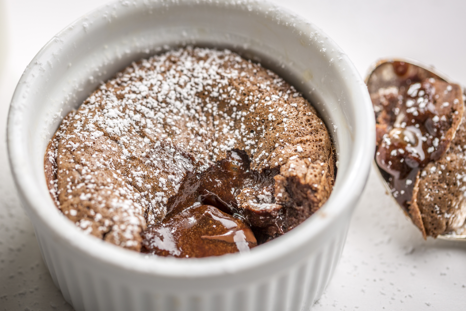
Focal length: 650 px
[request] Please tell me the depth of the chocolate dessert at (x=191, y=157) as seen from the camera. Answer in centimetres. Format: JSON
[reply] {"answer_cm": 16.4}
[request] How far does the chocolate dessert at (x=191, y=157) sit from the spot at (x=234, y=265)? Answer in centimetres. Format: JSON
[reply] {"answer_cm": 4.3}
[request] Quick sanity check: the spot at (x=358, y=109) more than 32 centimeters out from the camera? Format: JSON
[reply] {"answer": false}
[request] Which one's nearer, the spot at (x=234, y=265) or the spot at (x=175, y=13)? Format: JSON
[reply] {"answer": "spot at (x=234, y=265)"}
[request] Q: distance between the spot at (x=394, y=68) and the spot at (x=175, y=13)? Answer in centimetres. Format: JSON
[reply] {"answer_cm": 7.1}
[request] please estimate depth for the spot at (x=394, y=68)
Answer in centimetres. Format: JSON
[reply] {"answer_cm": 20.0}
